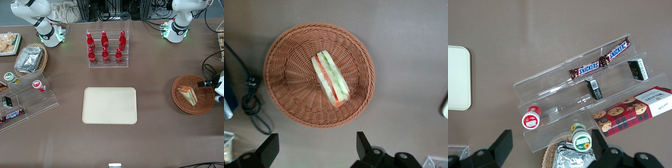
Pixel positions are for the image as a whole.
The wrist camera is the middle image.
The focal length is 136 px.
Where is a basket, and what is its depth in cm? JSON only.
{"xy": [287, 73], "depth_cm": 39.5}
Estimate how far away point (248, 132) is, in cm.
49.5
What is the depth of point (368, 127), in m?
0.466
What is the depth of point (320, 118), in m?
0.418
